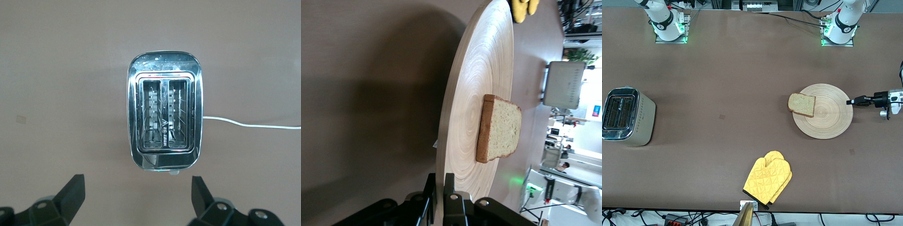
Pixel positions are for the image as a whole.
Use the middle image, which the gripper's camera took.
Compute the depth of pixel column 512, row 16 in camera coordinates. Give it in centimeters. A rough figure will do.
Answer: roughly 43 centimeters
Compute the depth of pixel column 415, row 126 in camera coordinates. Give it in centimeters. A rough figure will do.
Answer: roughly 22 centimeters
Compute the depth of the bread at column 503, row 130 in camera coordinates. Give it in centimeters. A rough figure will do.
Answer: roughly 30 centimeters
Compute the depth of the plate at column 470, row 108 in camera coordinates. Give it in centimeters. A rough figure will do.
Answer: roughly 23 centimeters
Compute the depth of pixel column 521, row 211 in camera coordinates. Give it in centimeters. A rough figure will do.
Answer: roughly 112 centimeters
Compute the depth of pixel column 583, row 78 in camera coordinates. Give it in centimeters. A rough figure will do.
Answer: roughly 90 centimeters
